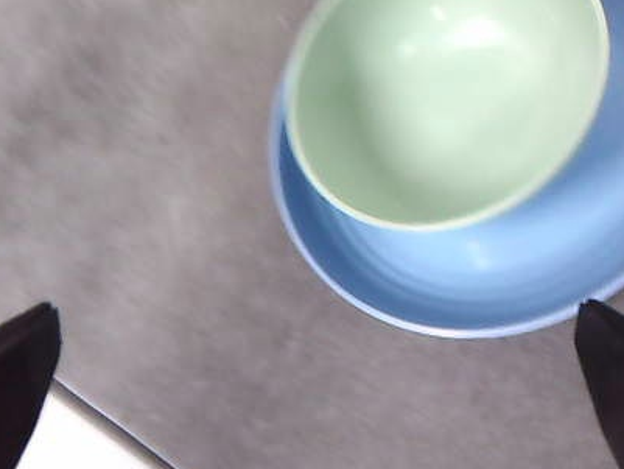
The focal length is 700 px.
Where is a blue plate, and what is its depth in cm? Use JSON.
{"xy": [514, 273], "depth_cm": 30.3}
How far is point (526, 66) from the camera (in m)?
0.331
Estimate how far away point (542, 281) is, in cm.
29.4
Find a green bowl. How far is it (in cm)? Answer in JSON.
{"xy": [448, 67], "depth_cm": 34.6}
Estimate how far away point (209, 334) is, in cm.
37.2
